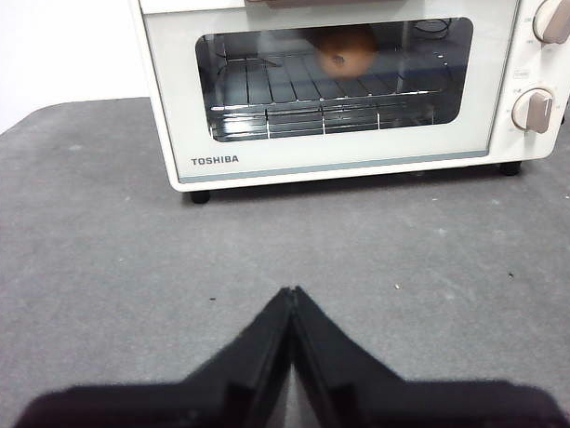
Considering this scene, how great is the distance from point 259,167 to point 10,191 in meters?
0.29

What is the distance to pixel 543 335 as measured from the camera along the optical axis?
26.0 centimetres

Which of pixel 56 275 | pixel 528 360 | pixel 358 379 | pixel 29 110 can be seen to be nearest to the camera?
pixel 358 379

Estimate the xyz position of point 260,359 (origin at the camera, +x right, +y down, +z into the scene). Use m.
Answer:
(-0.005, 0.030, 0.087)

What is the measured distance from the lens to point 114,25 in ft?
2.27

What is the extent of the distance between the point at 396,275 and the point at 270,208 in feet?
0.47

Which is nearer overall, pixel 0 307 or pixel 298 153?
pixel 0 307

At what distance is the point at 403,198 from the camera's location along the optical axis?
1.327 feet

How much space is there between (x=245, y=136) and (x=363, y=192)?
131 millimetres

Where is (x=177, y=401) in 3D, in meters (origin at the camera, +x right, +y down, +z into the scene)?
(-0.014, 0.024, 0.055)

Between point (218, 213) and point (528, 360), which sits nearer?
point (528, 360)

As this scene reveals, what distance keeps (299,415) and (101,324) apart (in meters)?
0.15

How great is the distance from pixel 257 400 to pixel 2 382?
0.26 metres

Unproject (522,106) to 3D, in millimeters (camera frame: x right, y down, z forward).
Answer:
(208, -95, 371)

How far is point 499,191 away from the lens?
0.41 metres

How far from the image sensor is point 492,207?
0.38m

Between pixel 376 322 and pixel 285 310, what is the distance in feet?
0.60

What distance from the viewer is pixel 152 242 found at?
0.37 metres

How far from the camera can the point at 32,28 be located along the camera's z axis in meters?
0.68

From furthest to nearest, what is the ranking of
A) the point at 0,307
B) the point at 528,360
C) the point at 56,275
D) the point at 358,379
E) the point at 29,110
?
1. the point at 29,110
2. the point at 56,275
3. the point at 0,307
4. the point at 528,360
5. the point at 358,379

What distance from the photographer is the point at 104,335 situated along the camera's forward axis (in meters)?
0.28

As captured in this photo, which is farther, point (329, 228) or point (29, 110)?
point (29, 110)

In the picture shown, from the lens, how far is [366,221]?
0.38m
